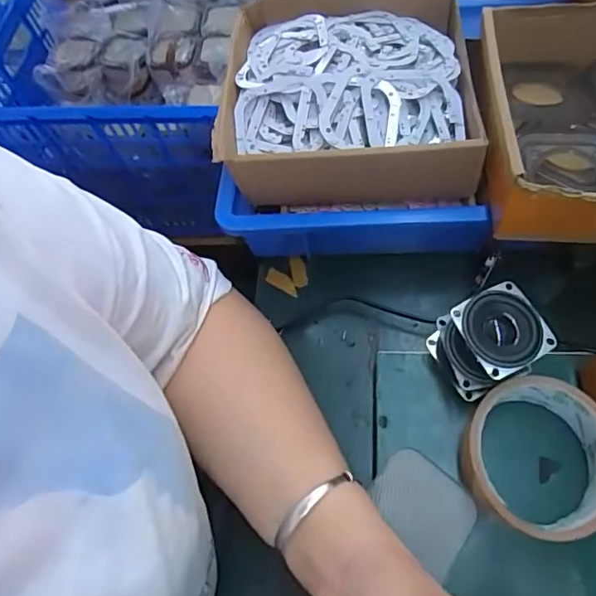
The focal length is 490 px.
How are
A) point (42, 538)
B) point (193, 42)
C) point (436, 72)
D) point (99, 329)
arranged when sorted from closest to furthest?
1. point (42, 538)
2. point (99, 329)
3. point (436, 72)
4. point (193, 42)

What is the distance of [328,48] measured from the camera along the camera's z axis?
39.9cm

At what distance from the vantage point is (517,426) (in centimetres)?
35.5

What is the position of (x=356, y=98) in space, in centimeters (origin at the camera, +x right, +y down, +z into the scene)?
(4.9, -16.6, 38.1)

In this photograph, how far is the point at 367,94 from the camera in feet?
1.248

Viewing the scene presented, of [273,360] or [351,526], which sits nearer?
[351,526]

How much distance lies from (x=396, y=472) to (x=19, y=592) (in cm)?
21.8

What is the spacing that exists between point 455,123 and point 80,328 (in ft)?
1.020

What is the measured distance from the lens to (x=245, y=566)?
15.31 inches

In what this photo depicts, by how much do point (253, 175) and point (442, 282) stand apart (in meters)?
0.181

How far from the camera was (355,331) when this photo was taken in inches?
16.68

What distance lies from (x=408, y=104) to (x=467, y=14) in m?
0.174

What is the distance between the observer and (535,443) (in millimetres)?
349

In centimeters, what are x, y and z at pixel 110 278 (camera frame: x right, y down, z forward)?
(-10.4, -1.4, 29.4)

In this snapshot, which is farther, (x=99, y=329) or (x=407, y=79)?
(x=407, y=79)

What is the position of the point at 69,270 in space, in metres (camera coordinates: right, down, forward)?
(-0.114, -0.017, 0.263)

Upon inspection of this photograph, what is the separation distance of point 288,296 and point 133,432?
20.0cm

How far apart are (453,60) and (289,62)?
0.145m

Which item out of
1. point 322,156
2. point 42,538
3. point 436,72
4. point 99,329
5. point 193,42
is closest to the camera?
point 42,538

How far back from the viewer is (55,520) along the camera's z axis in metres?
0.238

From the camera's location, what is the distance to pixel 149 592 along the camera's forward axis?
0.268 meters

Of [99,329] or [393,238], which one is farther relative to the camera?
[393,238]

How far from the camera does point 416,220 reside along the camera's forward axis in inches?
14.80
